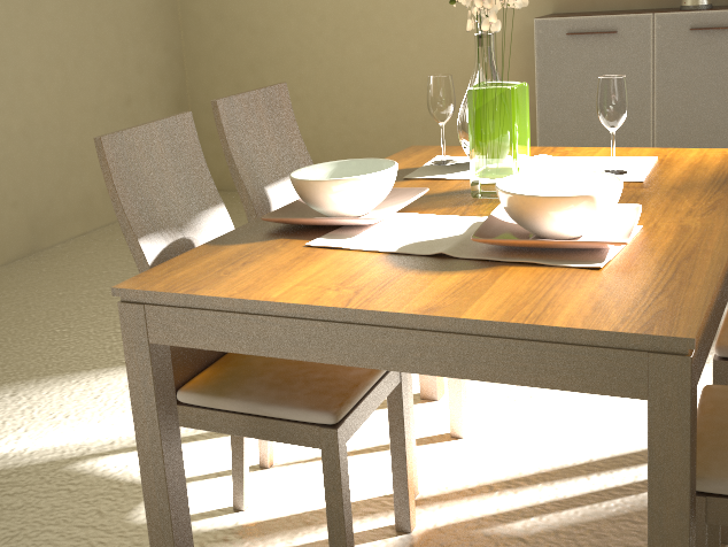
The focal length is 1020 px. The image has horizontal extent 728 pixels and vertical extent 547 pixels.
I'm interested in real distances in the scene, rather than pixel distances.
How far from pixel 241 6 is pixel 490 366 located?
4.93m

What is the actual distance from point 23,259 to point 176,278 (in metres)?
3.63

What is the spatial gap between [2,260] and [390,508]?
126 inches

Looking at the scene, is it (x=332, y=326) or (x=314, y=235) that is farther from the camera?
(x=314, y=235)

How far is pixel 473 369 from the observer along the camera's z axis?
156cm

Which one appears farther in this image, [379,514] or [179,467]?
[379,514]

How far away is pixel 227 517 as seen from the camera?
8.49ft

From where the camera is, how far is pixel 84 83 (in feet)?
18.1

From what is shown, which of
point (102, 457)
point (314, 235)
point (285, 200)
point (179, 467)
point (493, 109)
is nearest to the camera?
point (179, 467)

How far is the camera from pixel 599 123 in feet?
16.4

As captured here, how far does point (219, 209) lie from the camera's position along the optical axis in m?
2.38

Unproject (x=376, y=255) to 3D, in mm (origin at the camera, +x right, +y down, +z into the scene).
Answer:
(22, -34, 1901)

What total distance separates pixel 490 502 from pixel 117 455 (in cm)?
110

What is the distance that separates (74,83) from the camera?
545cm

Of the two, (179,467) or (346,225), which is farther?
(346,225)

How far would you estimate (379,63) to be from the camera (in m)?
5.79

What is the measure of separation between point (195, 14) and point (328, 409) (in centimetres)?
468

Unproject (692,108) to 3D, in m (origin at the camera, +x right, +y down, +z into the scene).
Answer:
(1.56, -0.78, 4.81)

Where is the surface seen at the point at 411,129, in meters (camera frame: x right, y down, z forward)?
(0.27, -0.83, 5.82)

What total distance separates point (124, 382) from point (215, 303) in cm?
189

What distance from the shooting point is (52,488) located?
110 inches

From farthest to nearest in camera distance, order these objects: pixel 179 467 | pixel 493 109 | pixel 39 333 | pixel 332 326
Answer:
pixel 39 333, pixel 493 109, pixel 179 467, pixel 332 326

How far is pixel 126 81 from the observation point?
5.85 m
